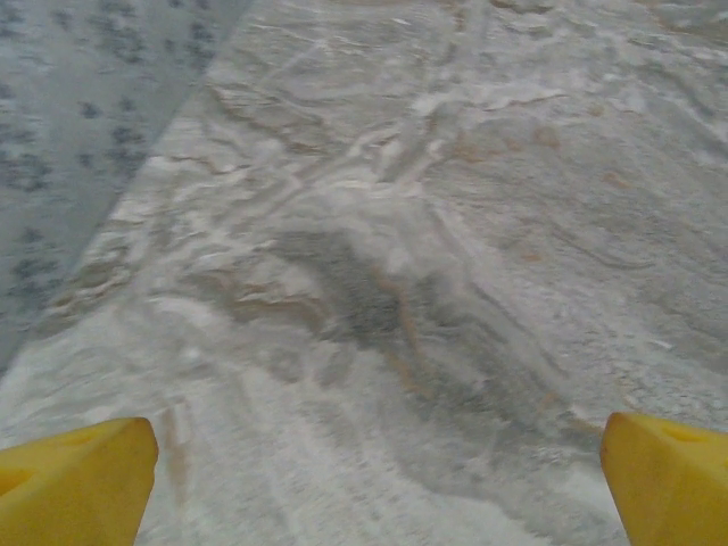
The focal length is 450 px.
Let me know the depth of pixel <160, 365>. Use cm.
The depth is 22.6 centimeters.

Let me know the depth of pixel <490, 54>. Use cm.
Estimated at 28.1 centimeters.

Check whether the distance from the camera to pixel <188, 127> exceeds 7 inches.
yes

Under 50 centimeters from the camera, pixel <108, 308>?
yes

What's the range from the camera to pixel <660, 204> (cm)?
Around 22.0 centimeters.

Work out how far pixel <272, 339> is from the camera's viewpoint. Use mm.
222 millimeters from the camera.

